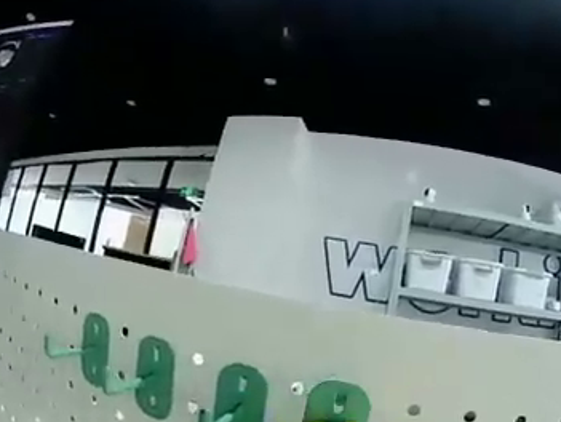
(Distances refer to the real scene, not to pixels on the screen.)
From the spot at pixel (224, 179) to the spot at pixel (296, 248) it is 0.88 m.
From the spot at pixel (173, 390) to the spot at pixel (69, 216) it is 5.20 m.
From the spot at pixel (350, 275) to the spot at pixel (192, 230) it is 1.32 m.
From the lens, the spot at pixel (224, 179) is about 2.93 m away.
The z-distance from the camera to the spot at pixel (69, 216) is 4.33 m.
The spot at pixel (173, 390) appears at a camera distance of 0.15 m.
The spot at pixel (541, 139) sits 2.15 m from the camera.
